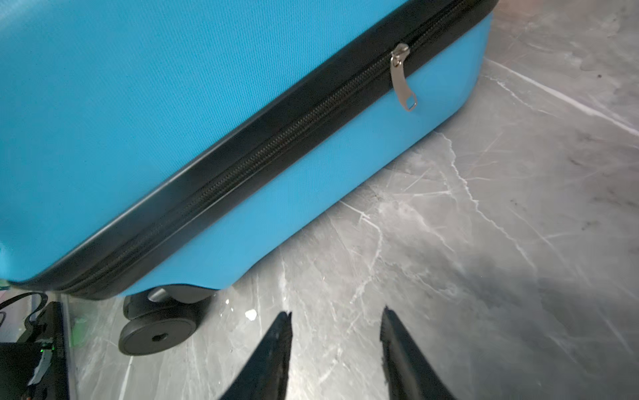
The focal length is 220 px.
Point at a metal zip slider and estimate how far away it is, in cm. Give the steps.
Position in the image: (400, 53)
Opposite edges: (397, 44), (407, 110)
Apparent size = √((407 − 397)² + (110 − 44)²) = 67 px
True size ≈ 3.9 cm
Depth = focal length × true size / apparent size = 220 × 3.9 / 67 = 12.8 cm
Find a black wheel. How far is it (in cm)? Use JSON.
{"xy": [162, 328], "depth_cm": 20.2}
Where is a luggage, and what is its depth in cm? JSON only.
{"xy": [194, 122], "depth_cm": 10.7}
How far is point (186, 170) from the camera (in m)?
0.115
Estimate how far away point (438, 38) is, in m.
0.134
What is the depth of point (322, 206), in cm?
20.0
